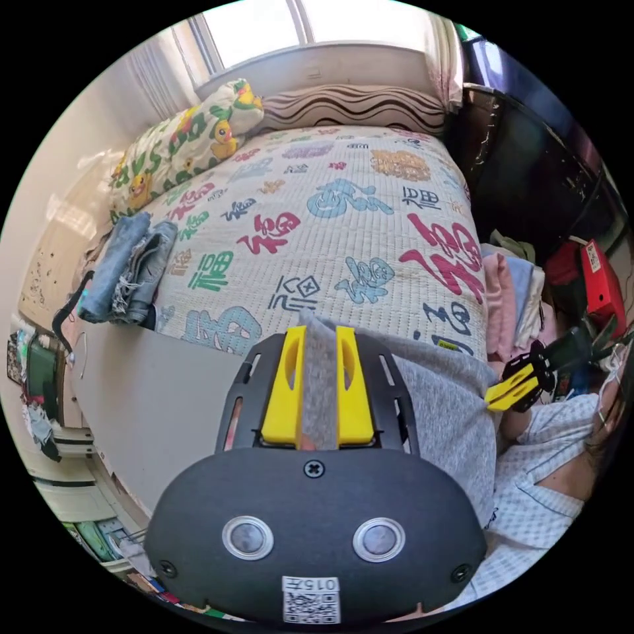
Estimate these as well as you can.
Q: please estimate depth for the spot at pixel column 356, row 298
A: Maybe 12.0in.
Q: From the camera, how far is the spot at pixel column 179, row 329?
A: The spot at pixel column 179, row 329 sits about 13.2in away.
Q: how far away is the spot at pixel column 240, row 298 from the camera in this shot
A: Roughly 13.2in from the viewpoint.
Q: Camera distance of the spot at pixel column 479, row 260?
A: Approximately 12.5in.
Q: Estimate the camera's range to the spot at pixel column 269, row 176.
A: Its depth is about 18.8in.
Q: Next, the distance between the spot at pixel column 179, row 329 and the spot at pixel column 269, row 176.
A: Best guess: 21.0in.
Q: Estimate depth: the spot at pixel column 242, row 265.
A: Somewhere near 14.2in.
